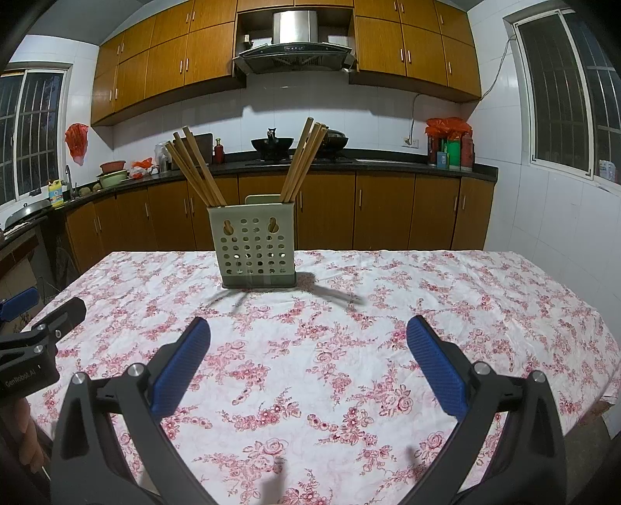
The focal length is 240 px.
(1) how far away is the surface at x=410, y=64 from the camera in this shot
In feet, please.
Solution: I'd say 4.1 ft.
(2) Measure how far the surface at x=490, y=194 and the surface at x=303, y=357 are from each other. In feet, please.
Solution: The distance is about 6.4 ft.
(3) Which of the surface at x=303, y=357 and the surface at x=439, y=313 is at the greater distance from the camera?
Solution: The surface at x=439, y=313, I'd say.
